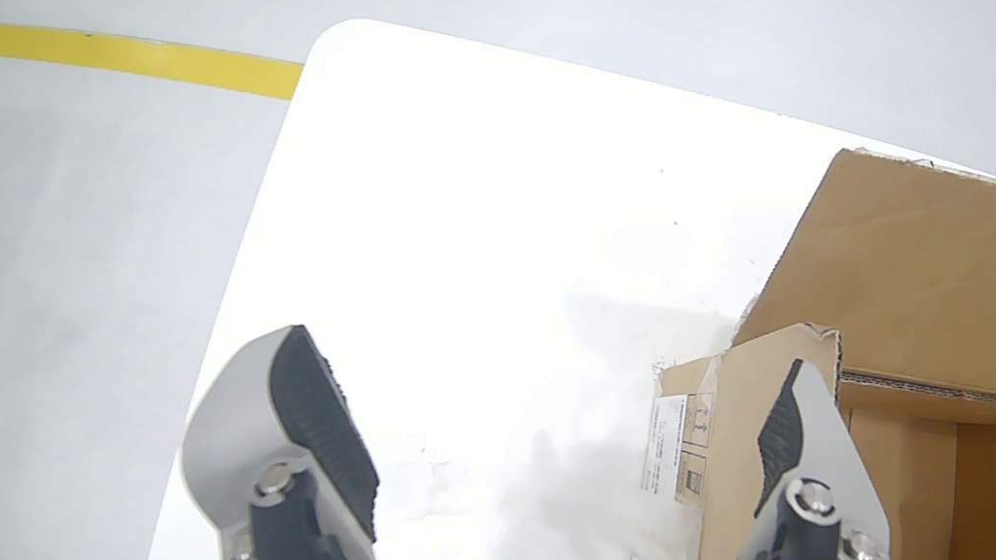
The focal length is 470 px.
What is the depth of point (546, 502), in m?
0.405
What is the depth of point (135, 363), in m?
0.977
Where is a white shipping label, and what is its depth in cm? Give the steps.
Position in the image: (669, 407)
Endpoints: (658, 494), (670, 396)
Apparent span = √((670 - 658)² + (494 - 396)²) = 99 px
Real span ≈ 8.3 cm
Distance = focal length · real span / apparent span = 470 · 8.3 / 99 = 39.4 cm
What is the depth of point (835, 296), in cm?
22.9
